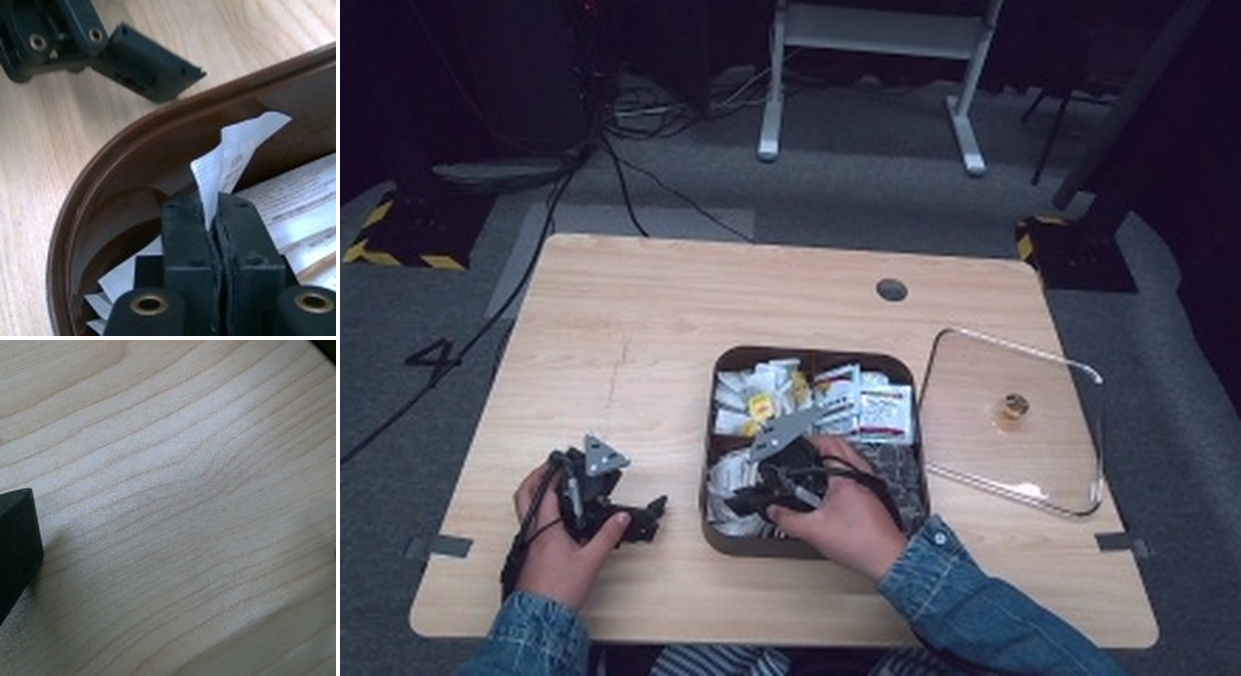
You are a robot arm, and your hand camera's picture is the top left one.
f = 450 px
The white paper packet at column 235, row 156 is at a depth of 11 cm.
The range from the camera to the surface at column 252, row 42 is 20 cm.
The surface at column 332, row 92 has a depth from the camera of 13 cm.
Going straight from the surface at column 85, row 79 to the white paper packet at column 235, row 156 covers 12 cm.
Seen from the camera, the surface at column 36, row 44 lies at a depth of 14 cm.
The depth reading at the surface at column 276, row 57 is 20 cm.
